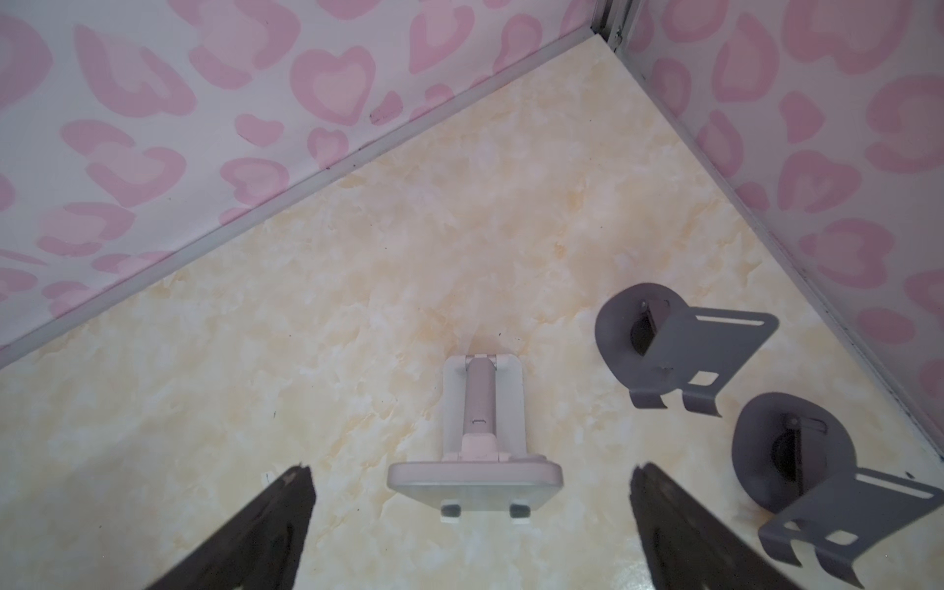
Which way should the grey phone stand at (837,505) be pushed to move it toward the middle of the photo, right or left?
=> left
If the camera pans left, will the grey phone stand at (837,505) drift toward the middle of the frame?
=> no
